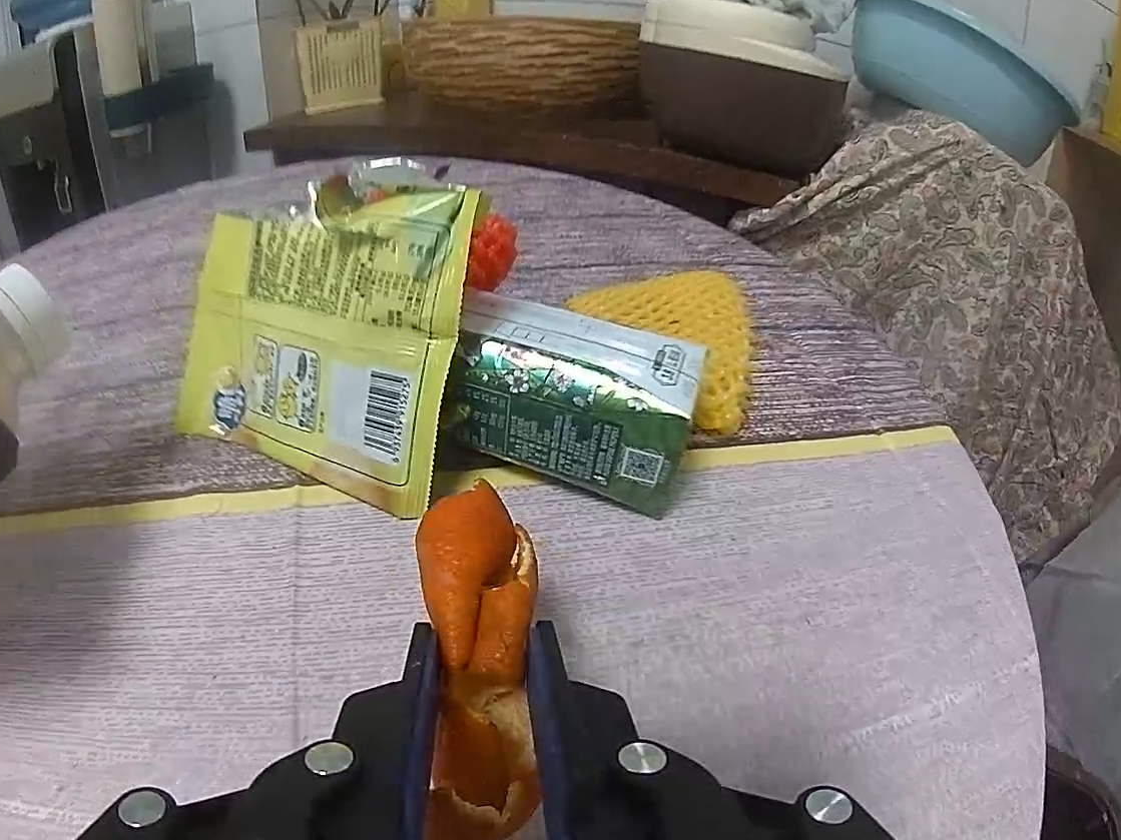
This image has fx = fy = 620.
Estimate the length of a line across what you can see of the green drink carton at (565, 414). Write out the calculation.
Real size ~ 5.7 cm
Opposite edges: (549, 478), (591, 317)
Size in pixels = sqrt((591 - 549)**2 + (478 - 317)**2) = 166 px
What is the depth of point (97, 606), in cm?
17.9
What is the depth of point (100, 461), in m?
0.23
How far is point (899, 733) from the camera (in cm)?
14.2
